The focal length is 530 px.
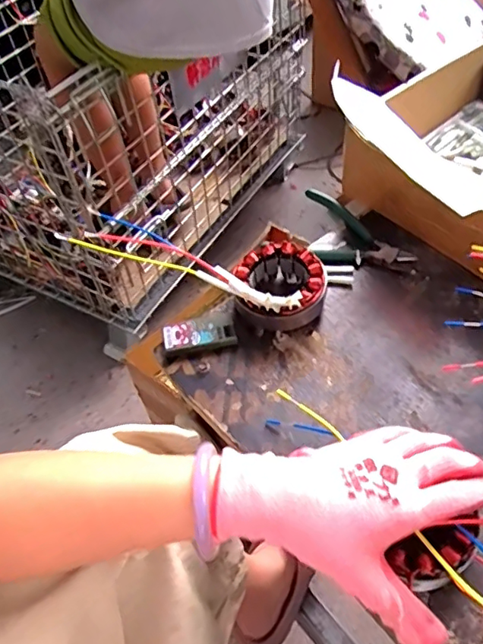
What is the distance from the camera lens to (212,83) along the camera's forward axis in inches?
40.28

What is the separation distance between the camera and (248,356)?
0.49m

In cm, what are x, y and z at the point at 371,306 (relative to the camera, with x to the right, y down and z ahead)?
(12.6, -1.5, 51.7)

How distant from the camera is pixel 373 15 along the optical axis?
1053 millimetres

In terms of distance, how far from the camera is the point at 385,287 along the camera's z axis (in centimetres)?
53.0

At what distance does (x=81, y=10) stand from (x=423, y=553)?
73.5 centimetres

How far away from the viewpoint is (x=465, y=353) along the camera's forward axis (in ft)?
1.58

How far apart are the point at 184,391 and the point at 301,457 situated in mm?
157

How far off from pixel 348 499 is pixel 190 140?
88.1 centimetres

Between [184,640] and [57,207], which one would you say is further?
[57,207]

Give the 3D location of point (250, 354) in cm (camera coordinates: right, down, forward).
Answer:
(0.9, 3.0, 49.0)

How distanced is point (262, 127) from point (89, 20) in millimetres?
634

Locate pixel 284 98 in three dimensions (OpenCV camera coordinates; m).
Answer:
(0.104, -0.541, 1.306)

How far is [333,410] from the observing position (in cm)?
44.8

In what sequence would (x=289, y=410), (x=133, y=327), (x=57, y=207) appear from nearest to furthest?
(x=289, y=410), (x=133, y=327), (x=57, y=207)

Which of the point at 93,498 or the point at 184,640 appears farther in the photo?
the point at 184,640

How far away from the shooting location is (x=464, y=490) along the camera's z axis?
1.106 ft

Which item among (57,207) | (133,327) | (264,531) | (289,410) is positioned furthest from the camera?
(57,207)

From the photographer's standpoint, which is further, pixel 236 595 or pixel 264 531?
pixel 236 595

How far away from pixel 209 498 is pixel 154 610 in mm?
151

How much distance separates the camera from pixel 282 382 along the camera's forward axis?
46.6 cm

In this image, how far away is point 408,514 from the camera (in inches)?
12.62

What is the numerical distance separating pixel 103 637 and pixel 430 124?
2.024 feet
